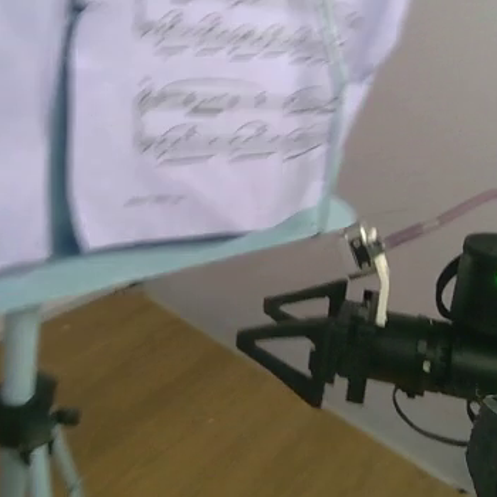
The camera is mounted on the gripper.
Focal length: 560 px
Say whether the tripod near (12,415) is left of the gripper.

Yes.

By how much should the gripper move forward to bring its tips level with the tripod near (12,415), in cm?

17.0 cm.

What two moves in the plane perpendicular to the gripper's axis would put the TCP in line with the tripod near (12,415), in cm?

10.9 cm left, 15.9 cm down.

